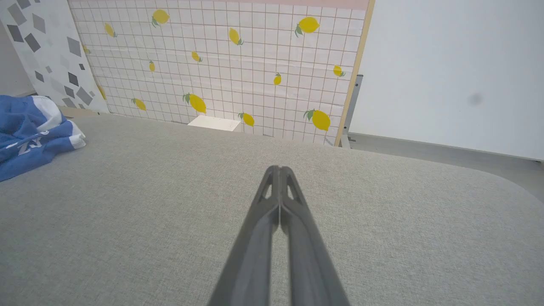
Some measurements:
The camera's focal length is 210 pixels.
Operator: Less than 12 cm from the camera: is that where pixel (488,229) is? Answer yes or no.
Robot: No
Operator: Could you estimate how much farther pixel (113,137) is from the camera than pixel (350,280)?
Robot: 20.6 cm
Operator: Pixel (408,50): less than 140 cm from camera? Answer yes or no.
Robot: Yes
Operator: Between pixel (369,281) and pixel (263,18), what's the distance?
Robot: 82.9 cm
